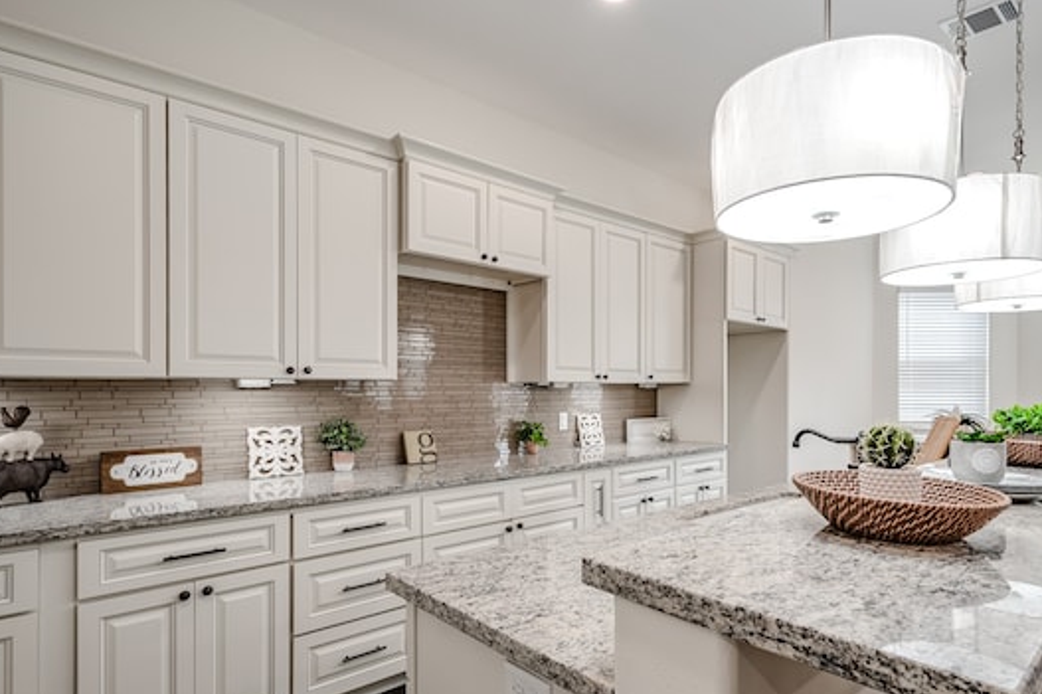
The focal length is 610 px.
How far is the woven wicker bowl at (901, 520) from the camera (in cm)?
83.6
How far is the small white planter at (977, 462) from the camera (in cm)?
140.9
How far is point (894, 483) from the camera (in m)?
0.896
